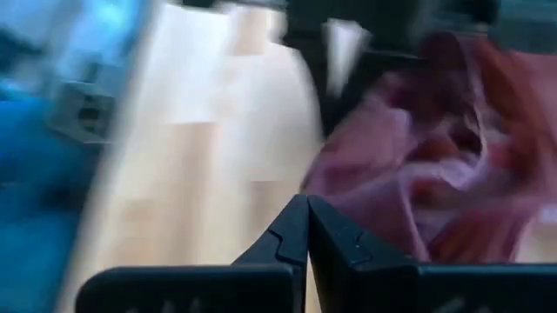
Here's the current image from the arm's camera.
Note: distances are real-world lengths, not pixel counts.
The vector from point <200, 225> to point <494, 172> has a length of 207 mm.
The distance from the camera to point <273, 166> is 223 mm.
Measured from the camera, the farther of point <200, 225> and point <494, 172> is point <200, 225>.
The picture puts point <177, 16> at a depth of 323 mm.
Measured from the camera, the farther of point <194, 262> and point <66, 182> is point <66, 182>.
